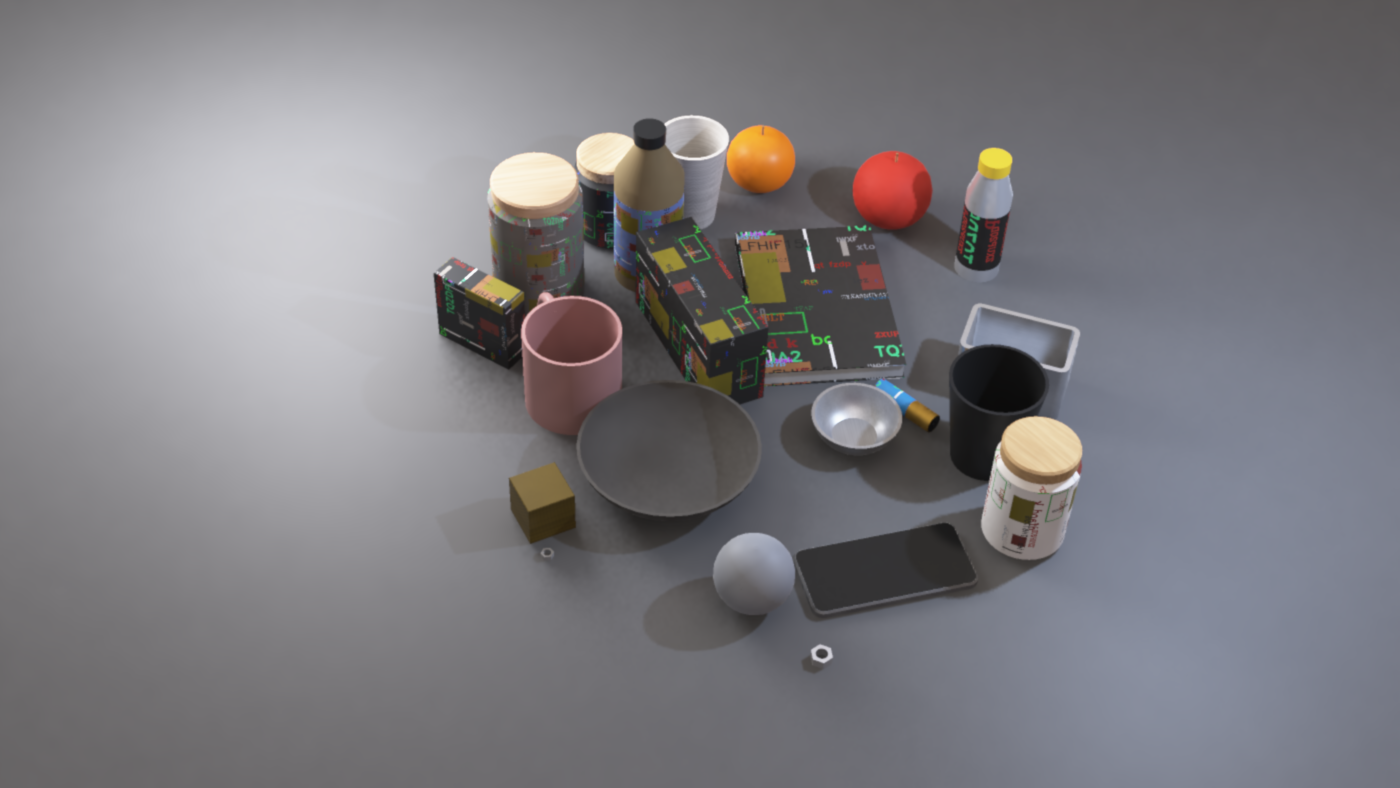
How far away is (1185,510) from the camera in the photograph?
165.2 cm

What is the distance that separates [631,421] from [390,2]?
71.7 cm

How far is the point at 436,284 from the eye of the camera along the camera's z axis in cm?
173.0

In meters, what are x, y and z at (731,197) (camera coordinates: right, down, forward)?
(0.032, -0.199, 1.928)

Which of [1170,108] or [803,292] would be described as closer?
[803,292]

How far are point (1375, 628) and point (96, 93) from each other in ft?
4.517

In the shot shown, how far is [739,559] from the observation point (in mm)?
1519

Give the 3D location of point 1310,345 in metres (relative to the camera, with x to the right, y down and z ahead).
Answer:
(0.578, -0.046, 1.801)

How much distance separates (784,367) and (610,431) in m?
0.177

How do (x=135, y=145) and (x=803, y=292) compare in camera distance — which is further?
(x=135, y=145)

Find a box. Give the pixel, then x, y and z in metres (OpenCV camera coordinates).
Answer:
[480, 312], at (-0.198, -0.074, 1.717)

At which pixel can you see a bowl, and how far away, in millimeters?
(669,449), 1679 millimeters

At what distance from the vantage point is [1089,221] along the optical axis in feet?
6.292

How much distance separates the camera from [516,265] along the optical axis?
5.714ft

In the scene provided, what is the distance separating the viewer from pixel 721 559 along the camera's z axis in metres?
1.531

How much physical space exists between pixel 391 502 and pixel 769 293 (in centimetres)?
41.7

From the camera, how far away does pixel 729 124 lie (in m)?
2.011

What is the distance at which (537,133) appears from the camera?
199.1cm
